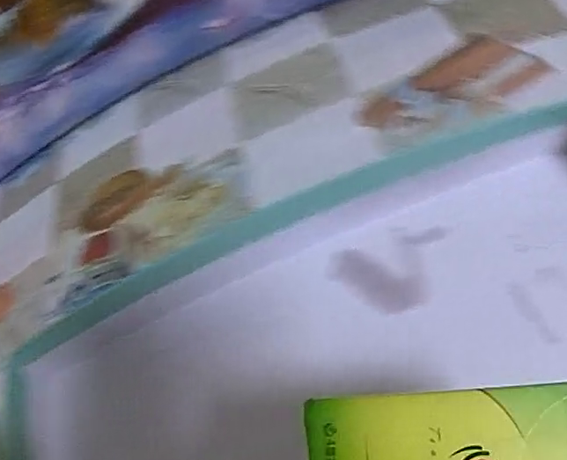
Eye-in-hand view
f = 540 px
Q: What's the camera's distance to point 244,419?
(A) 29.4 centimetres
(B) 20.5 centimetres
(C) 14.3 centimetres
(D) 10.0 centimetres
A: (B)
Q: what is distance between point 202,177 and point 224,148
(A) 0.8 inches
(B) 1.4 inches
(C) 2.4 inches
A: (A)
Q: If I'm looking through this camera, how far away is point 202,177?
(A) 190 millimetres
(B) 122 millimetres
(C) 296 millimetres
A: (C)
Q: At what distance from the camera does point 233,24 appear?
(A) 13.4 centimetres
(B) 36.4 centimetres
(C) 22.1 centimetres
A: (B)
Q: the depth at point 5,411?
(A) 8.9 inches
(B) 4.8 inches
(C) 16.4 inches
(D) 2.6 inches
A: (A)
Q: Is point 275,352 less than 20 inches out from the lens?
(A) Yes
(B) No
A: (A)
